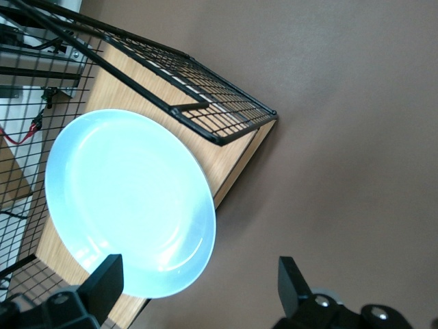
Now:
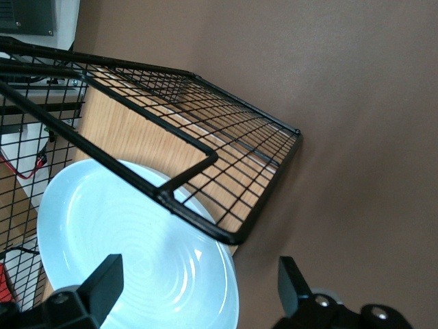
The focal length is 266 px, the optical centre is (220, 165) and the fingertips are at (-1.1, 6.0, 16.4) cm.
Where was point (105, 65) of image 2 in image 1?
[118, 34]
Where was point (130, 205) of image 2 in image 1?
[132, 153]
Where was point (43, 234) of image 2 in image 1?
[50, 176]
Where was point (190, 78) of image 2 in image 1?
[185, 59]
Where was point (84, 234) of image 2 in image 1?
[87, 179]
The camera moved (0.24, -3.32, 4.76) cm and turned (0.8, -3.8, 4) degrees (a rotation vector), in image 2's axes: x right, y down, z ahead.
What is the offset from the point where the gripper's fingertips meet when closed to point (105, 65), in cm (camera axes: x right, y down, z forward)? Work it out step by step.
Same point in image 1: (118, 34)
Lens distortion: small
Without the rotation = (118, 34) rotated by (-0.8, 3.8, -4) degrees = (130, 48)
Shift in x = 130 - 105 = 25 px
Pixels from centre = 130 - 220 = -90 px
Depth = (focal length * move right - pixels from centre * move ahead) / shift = (266 * 0.24 - (-90) * 4.76) / 25 = (63.84 - (-428.4)) / 25 = 492.24 / 25 = 19.7 cm
Right of the camera = (x - centre x) * depth / focal length = (105 - 220) * 19.7 / 266 = -8.5 cm
Down from the camera = (y - centre y) * depth / focal length = (65 - 165) * 19.7 / 266 = -7.4 cm
From the fingertips = (right, down, depth) - fingertips = (-8.5, -7.4, 19.7) - (-1.1, 6.0, 16.4) = (-7.4, -13.4, 3.3) cm
Would the fingertips close on that exact spot? no
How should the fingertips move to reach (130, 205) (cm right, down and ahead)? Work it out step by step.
Same point in image 1: (132, 153)
Lens distortion: small
Without the rotation = (132, 153) rotated by (-0.8, 3.8, -4) degrees = (151, 162)
Shift in y = 162 - 205 = -43 px
Pixels from centre = 162 - 165 = -3 px
Depth = (focal length * move down - pixels from centre * move ahead) / shift = (266 * (-3.32) - (-3) * 4.76) / (-43) = (-883.12 - (-14.28)) / (-43) = -868.84 / (-43) = 20.2 cm
Right of the camera = (x - centre x) * depth / focal length = (130 - 220) * 20.2 / 266 = -6.8 cm
Down from the camera = (y - centre y) * depth / focal length = (205 - 165) * 20.2 / 266 = 3.0 cm
From the fingertips = (right, down, depth) - fingertips = (-6.8, 3.0, 20.2) - (-1.1, 6.0, 16.4) = (-5.7, -3.0, 3.8) cm
Would the fingertips close on that exact spot? no
